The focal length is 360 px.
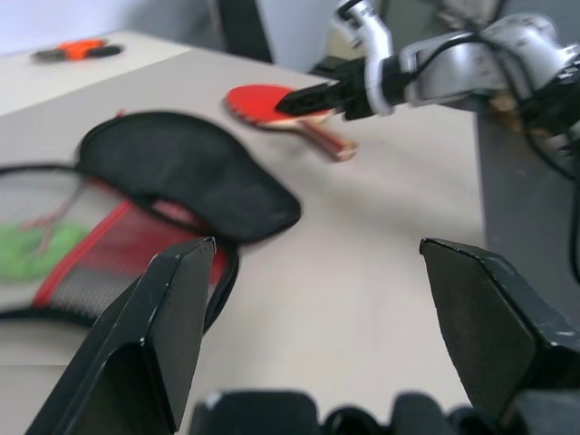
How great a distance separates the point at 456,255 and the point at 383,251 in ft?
0.835

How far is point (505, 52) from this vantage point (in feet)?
0.957

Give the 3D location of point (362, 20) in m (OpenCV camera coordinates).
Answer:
(0.073, -0.195, 0.346)

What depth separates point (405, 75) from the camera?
32.9 cm

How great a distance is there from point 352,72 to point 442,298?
0.317m

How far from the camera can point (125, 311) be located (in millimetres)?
63

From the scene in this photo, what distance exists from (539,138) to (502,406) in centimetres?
32.2

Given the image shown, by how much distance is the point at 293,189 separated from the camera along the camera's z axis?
0.396m

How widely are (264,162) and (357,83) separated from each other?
0.467ft

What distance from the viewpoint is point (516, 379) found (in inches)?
2.49

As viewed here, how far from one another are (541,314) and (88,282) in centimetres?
26.0

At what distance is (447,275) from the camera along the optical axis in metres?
0.090

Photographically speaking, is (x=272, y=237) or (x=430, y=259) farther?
(x=272, y=237)

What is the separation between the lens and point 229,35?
84.3 cm

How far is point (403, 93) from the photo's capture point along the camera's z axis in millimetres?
337

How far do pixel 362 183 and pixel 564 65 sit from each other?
21.0 centimetres

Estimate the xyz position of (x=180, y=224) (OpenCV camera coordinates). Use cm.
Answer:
(-9.2, 0.4, 30.6)

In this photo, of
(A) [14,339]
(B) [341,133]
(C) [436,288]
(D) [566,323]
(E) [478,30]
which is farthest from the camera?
(B) [341,133]

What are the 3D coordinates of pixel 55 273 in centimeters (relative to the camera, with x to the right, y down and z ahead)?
(-16.2, 3.7, 24.8)

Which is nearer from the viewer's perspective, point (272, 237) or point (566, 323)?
point (566, 323)

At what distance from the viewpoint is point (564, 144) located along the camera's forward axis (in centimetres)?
30.2

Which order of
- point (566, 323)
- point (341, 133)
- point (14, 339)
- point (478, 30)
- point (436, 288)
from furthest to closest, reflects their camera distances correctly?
1. point (341, 133)
2. point (478, 30)
3. point (14, 339)
4. point (436, 288)
5. point (566, 323)

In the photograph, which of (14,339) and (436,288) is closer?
(436,288)
